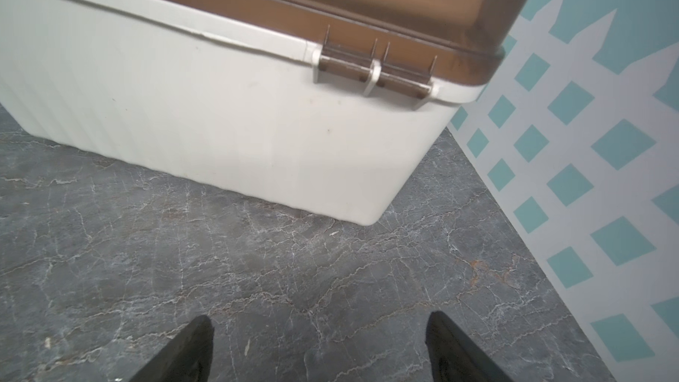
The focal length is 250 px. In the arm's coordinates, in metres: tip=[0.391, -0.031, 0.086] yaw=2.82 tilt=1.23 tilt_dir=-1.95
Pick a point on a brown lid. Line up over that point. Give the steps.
Brown lid: pixel (382, 10)
Where the gripper would land: (296, 376)
Error right in the image ≈ 0.015 m
Error up in the image ≈ 0.106 m
Image right, in the arm's axes = (cos(yaw), sin(yaw)) = (cos(2.82), sin(2.82)) = (-0.949, 0.316)
Image up, in the arm's axes = (-sin(yaw), cos(yaw)) = (-0.316, -0.949)
Move = error right × image right + error up × image up = 0.015 × (-0.949, 0.316) + 0.106 × (-0.316, -0.949) = (-0.048, -0.096) m
New position = tip + move = (0.391, -0.031) + (-0.048, -0.096) = (0.343, -0.127) m
Distance to move = √((-0.048)² + (-0.096)²) = 0.107 m
Lined up before moving (within 0.02 m)? 0.107 ≥ 0.02, so no
